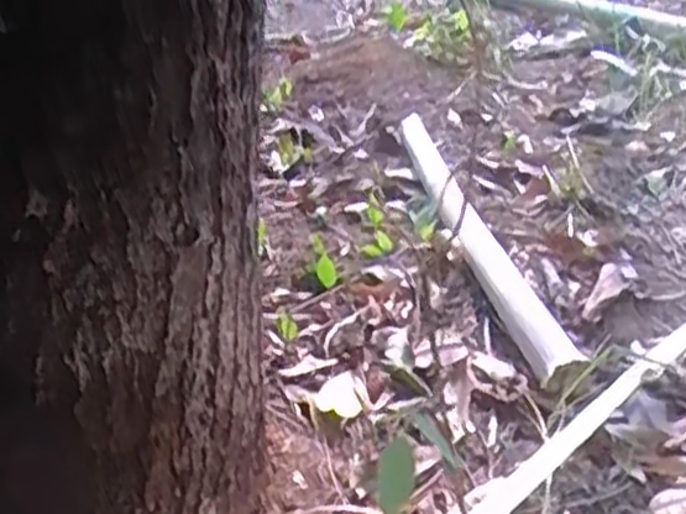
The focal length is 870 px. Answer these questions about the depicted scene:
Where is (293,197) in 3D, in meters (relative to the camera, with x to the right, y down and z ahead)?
(-0.083, -0.100, 1.451)

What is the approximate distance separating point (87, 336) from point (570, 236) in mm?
789

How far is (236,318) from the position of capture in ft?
2.00

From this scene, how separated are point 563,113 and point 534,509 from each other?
1120 millimetres

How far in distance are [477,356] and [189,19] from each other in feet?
1.88

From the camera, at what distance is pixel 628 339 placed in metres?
0.98

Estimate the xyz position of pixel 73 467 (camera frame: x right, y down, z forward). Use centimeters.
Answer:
(-18.8, 14.7, 60.1)

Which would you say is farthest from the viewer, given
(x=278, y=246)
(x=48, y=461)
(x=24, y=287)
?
(x=278, y=246)

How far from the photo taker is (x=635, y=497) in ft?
2.47

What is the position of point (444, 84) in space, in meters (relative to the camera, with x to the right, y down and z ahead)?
(0.220, -0.374, 1.893)

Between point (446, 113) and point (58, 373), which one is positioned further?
point (446, 113)

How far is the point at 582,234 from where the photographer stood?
1.19 metres

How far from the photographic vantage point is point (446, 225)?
1.18 m

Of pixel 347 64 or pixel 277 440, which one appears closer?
pixel 277 440

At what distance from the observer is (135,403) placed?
0.58 metres

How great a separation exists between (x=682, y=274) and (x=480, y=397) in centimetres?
37.1

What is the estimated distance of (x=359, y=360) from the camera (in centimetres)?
93.6

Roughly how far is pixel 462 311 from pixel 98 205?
23.68 inches

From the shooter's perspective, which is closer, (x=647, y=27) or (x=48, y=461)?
(x=48, y=461)

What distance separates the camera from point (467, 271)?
110.0 centimetres

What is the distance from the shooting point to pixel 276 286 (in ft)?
3.63

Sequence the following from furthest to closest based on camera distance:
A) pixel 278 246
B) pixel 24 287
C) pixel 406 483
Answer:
pixel 278 246 > pixel 406 483 > pixel 24 287

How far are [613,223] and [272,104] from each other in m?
0.80
